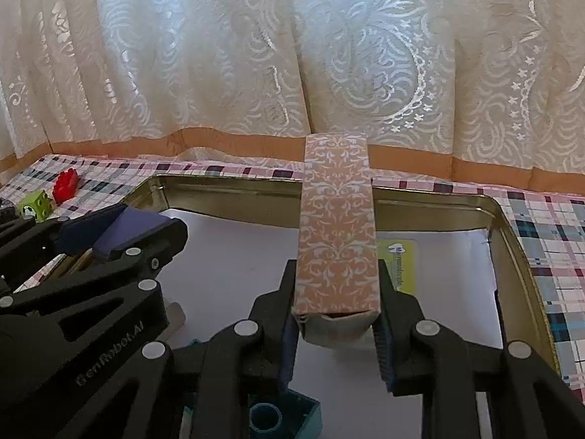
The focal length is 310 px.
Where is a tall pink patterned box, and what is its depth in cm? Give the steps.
Position in the image: (337, 205)
Edges: (298, 240), (376, 240)
Apparent span = 376 - 298 = 78 px
True span ≈ 2.5 cm
Distance from the camera = focal length * true span / apparent span = 310 * 2.5 / 78 = 9.9 cm
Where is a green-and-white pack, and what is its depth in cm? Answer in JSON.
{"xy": [397, 265], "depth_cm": 17.7}
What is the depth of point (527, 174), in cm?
29.2
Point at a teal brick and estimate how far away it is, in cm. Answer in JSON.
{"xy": [281, 431], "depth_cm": 8.6}
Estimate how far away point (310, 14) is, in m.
0.268
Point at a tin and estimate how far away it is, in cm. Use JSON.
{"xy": [254, 189], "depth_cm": 23.8}
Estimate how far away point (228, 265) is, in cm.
21.4
